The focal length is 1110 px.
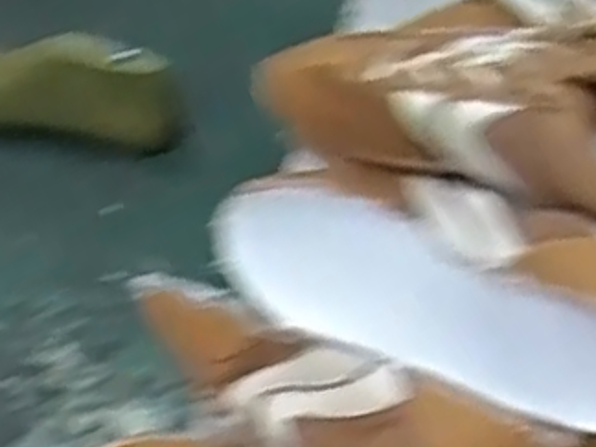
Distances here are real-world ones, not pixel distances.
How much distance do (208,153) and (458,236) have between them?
14.27 inches

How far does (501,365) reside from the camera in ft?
1.619

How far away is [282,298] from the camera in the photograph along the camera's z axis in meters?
0.562

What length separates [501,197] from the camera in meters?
0.498

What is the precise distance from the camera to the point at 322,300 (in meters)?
0.549

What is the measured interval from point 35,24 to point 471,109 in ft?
1.902

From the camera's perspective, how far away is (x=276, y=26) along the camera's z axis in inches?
36.24

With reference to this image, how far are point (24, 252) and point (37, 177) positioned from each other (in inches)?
2.52

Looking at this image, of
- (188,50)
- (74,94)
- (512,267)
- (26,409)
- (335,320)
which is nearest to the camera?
(512,267)

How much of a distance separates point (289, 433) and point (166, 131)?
1.116 feet

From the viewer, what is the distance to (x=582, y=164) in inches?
18.99

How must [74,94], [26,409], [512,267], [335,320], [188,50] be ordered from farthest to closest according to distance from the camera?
[188,50] > [74,94] > [26,409] > [335,320] > [512,267]

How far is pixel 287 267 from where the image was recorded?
556 mm

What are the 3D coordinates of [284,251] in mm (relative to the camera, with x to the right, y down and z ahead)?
(-7, 14, 554)

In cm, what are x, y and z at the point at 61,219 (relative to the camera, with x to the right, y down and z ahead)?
(-17.0, -0.3, 79.0)

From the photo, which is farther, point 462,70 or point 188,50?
point 188,50

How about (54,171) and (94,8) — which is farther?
(94,8)

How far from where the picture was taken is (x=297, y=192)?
1.791ft

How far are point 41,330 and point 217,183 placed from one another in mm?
168

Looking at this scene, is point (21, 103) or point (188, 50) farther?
point (188, 50)

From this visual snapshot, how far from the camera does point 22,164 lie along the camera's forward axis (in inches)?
32.33

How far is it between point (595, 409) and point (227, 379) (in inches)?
6.69

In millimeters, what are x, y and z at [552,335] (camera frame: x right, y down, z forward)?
(105, 46, 466)
